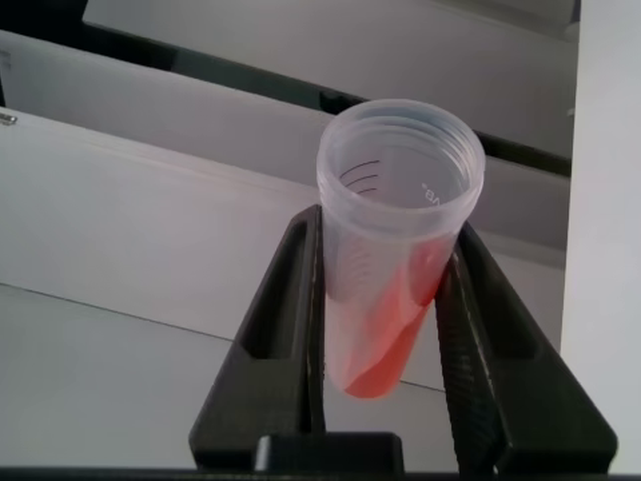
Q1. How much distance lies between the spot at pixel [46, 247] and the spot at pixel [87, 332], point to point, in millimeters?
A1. 218 millimeters

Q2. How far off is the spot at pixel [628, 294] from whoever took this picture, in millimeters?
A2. 260 millimeters

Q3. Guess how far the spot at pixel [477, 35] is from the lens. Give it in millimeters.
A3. 1480 millimeters

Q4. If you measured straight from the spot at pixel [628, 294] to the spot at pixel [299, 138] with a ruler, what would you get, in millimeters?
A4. 896 millimeters

